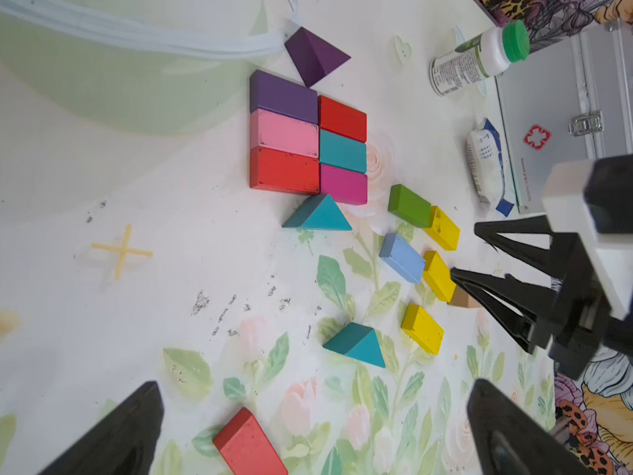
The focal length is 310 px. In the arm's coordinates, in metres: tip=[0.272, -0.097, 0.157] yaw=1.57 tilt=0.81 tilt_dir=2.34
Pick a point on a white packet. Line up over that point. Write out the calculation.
White packet: at (483, 160)
Going straight down, the gripper lands at: (187, 312)
Error right in the image ~ 0.398 m
Error up in the image ~ 0.156 m
Image right, in the arm's axes = (cos(yaw), sin(yaw)) = (cos(1.57), sin(1.57)) = (0.001, 1.000)
Image up, in the arm's axes = (-sin(yaw), cos(yaw)) = (-1.000, 0.001)
Move = error right * image right + error up * image up = 0.398 * (0.001, 1.000) + 0.156 * (-1.000, 0.001) = (-0.156, 0.398) m
New position = tip + move = (0.272, -0.097) + (-0.156, 0.398) = (0.116, 0.301) m
Length of the move = sqrt((-0.156)**2 + 0.398**2) = 0.427 m
Lined up before moving (within 0.02 m)? 0.427 >= 0.02, so no
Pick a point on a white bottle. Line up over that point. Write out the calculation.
White bottle: at (486, 52)
Going straight down, the gripper lands at: (187, 312)
Error right in the image ~ 0.314 m
Error up in the image ~ 0.255 m
Image right, in the arm's axes = (cos(yaw), sin(yaw)) = (cos(1.57), sin(1.57)) = (0.001, 1.000)
Image up, in the arm's axes = (-sin(yaw), cos(yaw)) = (-1.000, 0.001)
Move = error right * image right + error up * image up = 0.314 * (0.001, 1.000) + 0.255 * (-1.000, 0.001) = (-0.255, 0.314) m
New position = tip + move = (0.272, -0.097) + (-0.255, 0.314) = (0.017, 0.217) m
Length of the move = sqrt((-0.255)**2 + 0.314**2) = 0.405 m
Lined up before moving (within 0.02 m)? 0.405 >= 0.02, so no
